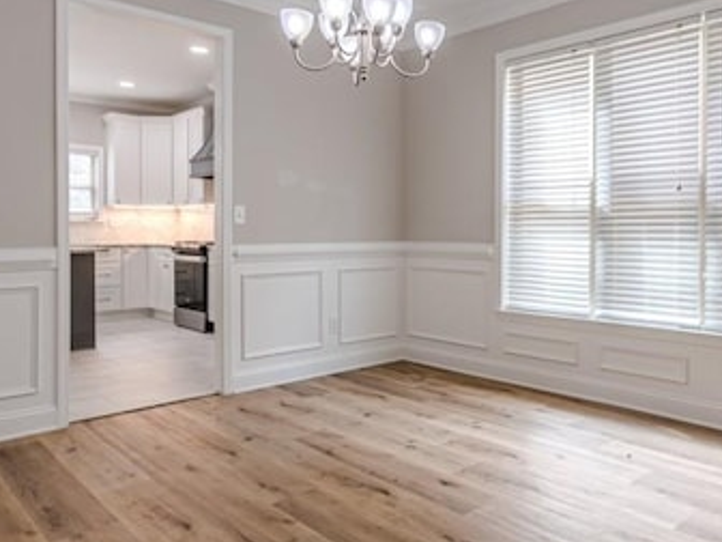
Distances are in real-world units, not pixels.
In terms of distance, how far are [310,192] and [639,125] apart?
8.11 ft

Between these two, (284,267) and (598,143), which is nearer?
(598,143)

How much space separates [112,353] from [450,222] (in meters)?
3.36

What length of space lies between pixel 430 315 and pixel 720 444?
99.8 inches

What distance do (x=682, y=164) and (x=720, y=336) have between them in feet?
3.38

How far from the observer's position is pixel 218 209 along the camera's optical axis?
462 cm

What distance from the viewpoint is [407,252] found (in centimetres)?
561

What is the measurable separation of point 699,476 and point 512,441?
0.95 m

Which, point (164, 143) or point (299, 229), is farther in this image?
point (164, 143)

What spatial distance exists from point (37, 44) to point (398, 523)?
127 inches

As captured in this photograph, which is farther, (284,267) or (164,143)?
(164,143)

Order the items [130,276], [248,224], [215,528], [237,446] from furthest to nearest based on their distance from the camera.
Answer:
[130,276], [248,224], [237,446], [215,528]

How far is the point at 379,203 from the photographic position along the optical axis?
547cm

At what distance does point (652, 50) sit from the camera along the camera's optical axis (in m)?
3.73

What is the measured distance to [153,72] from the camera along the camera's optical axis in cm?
715

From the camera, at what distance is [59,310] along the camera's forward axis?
402 centimetres

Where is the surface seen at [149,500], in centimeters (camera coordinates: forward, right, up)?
(305, -88, -96)

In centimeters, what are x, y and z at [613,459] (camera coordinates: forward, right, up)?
(322, 127, -93)

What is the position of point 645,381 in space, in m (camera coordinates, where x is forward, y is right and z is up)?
(3.94, 1.79, -0.69)

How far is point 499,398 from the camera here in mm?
4378

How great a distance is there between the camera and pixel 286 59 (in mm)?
4802

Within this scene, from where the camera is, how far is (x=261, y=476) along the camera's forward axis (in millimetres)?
3245

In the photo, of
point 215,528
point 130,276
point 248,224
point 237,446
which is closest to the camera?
point 215,528
